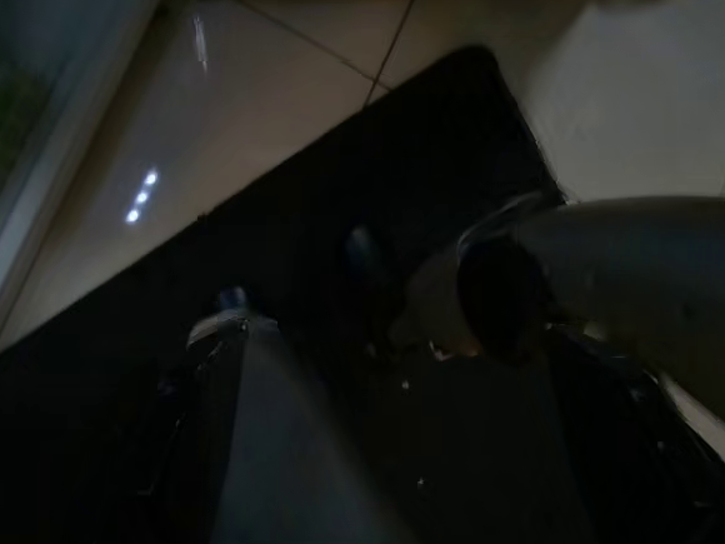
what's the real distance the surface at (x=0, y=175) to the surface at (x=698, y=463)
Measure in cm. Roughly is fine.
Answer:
54cm
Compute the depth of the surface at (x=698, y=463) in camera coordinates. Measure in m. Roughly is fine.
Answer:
0.07m
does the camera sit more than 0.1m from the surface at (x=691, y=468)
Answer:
no
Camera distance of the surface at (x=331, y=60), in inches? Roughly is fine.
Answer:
25in
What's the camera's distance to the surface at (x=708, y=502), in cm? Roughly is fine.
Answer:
6cm
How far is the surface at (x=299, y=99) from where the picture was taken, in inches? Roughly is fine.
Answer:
25in
